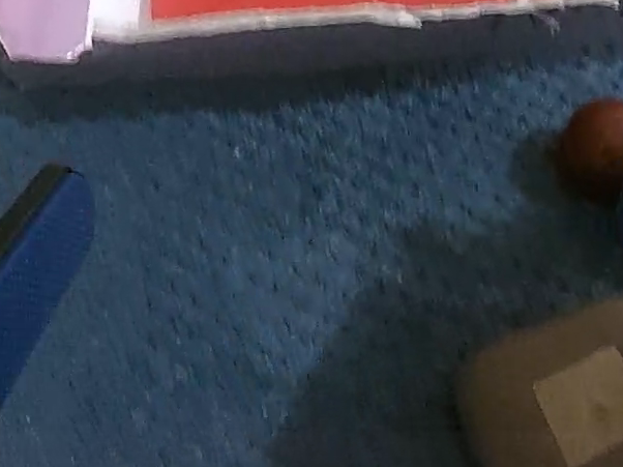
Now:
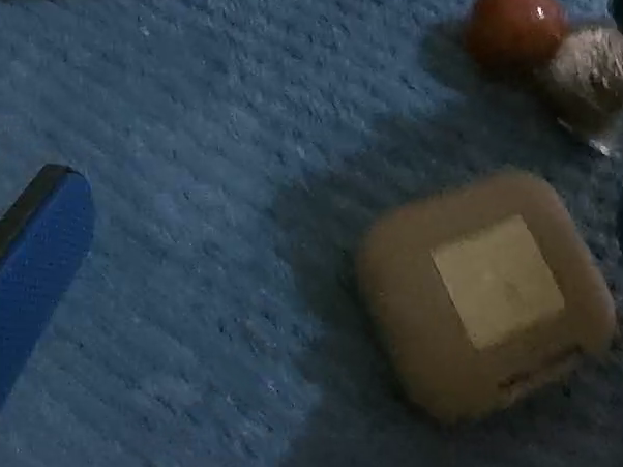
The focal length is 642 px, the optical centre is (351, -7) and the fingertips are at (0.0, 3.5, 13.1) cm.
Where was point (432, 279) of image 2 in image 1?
[529, 404]
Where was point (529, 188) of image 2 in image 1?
[620, 312]
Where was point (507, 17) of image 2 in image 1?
[600, 135]
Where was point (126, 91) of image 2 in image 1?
[221, 219]
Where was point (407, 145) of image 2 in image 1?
[502, 268]
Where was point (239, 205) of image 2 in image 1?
[340, 334]
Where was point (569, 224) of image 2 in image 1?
out of view
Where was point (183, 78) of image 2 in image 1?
[279, 204]
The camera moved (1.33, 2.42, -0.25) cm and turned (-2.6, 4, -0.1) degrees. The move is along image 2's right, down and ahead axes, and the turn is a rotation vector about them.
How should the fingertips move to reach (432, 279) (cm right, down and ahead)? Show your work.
Same point in image 1: (529, 404)
Lens distortion: too large to triangulate
Depth by eye ≈ 11.6 cm
Right of the camera ≈ 1.6 cm
Down from the camera ≈ 5.6 cm
From the fingertips = (right, down, depth) − fingertips = (1.6, 5.6, 11.6) − (0.0, 3.5, 13.1) = (1.6, 2.1, -1.5) cm
Would closing now pinch that exact spot? maybe
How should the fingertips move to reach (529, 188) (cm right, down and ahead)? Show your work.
Same point in image 1: (620, 312)
Lens distortion: too large to triangulate
Depth by eye ≈ 13.2 cm
Right of the camera ≈ 3.9 cm
Down from the camera ≈ 4.3 cm
From the fingertips = (right, down, depth) − fingertips = (3.9, 4.3, 13.2) − (0.0, 3.5, 13.1) = (3.9, 0.8, 0.1) cm
Would closing now pinch that exact spot? maybe
